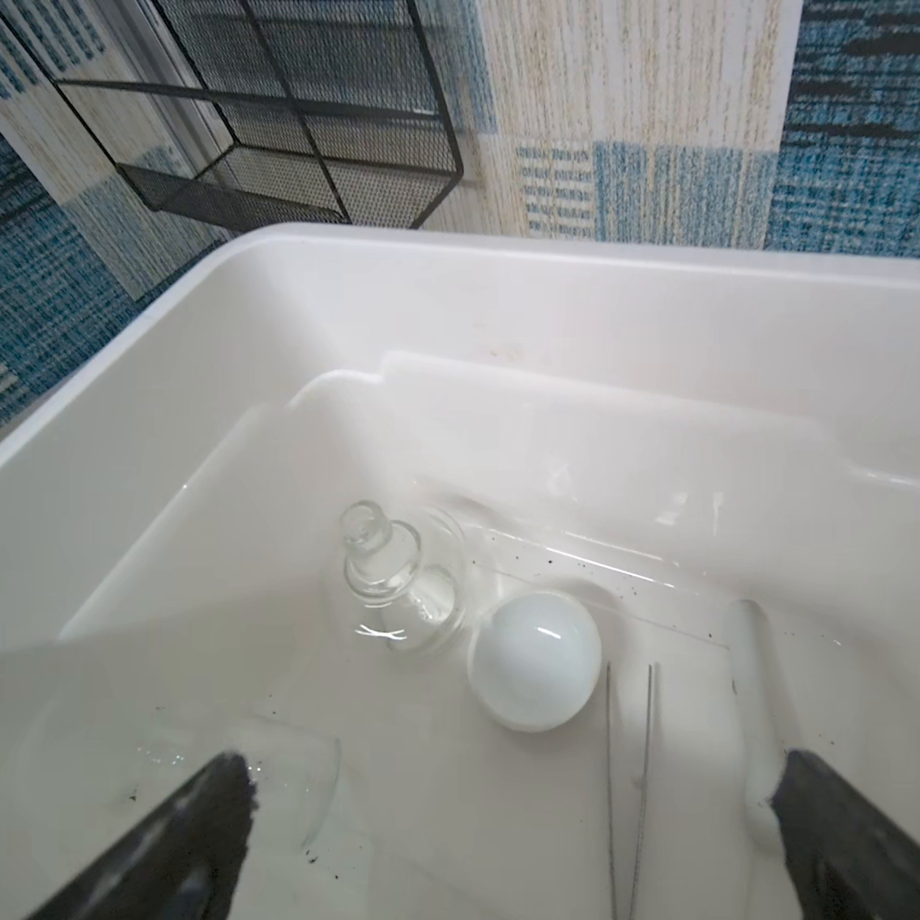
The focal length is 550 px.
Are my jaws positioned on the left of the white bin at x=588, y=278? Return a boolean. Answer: True
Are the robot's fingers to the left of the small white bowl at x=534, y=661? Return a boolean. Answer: True
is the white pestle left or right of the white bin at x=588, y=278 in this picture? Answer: Right
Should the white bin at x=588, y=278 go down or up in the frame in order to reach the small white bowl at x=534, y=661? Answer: Down
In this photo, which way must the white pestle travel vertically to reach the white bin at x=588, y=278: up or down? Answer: Up
